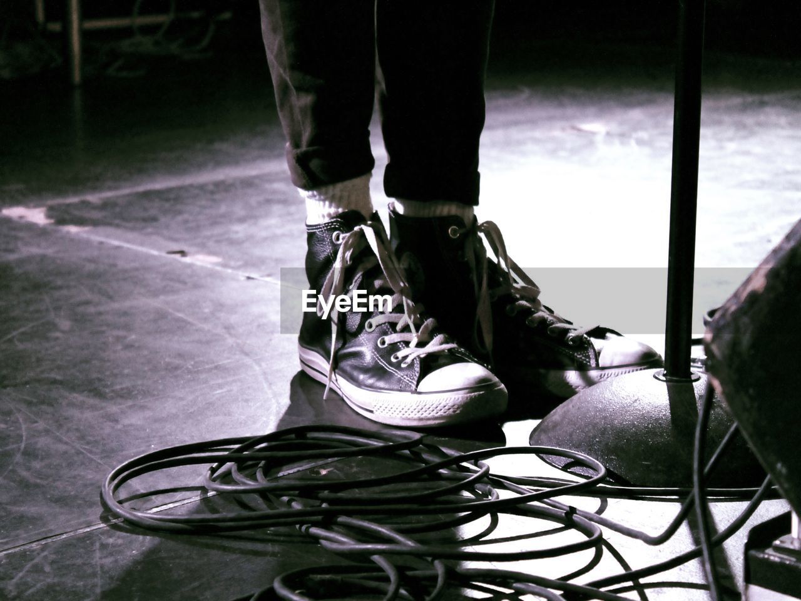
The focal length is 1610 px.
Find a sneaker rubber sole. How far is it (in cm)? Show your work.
Pixel: (410, 401)
Edge pixels: (301, 368), (501, 412)
Span in the image = √((501 - 301)² + (412 - 368)²) = 205 px
True span ≈ 21.2 cm
Depth = focal length × true span / span in the image = 1610 × 21.2 / 205 = 166.5 cm
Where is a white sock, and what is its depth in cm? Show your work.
Pixel: (432, 209)
Edge pixels: (389, 205), (472, 212)
Span in the image = √((472 - 389)² + (212 - 205)²) = 83 px
True span ≈ 9.2 cm
Depth = focal length × true span / span in the image = 1610 × 9.2 / 83 = 178.5 cm
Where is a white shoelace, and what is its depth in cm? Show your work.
Pixel: (385, 280)
Edge pixels: (341, 234), (417, 357)
Span in the image = √((417 - 341)² + (357 - 234)²) = 145 px
True span ≈ 15.5 cm
Depth = focal length × true span / span in the image = 1610 × 15.5 / 145 = 172.1 cm
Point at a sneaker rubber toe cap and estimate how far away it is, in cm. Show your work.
Pixel: (457, 378)
Edge pixels: (417, 385), (494, 374)
Span in the image = √((494 - 417)² + (385 - 374)²) = 78 px
True span ≈ 7.9 cm
Depth = focal length × true span / span in the image = 1610 × 7.9 / 78 = 163.1 cm
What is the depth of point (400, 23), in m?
1.739
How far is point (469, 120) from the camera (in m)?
1.772
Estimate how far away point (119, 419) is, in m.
1.695
